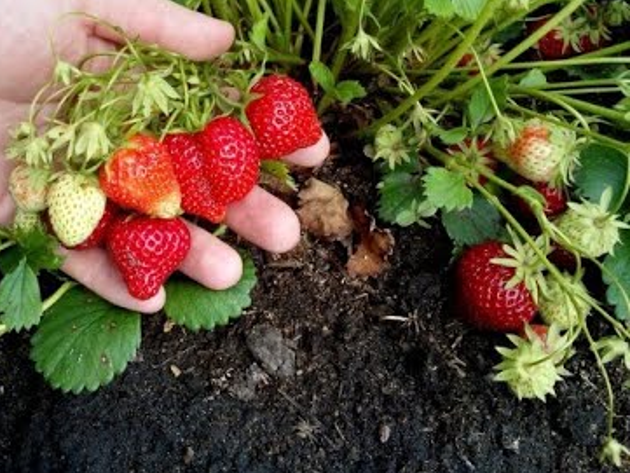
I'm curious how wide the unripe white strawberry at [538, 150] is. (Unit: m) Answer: 0.021m.
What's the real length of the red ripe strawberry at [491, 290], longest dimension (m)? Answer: 0.034m.
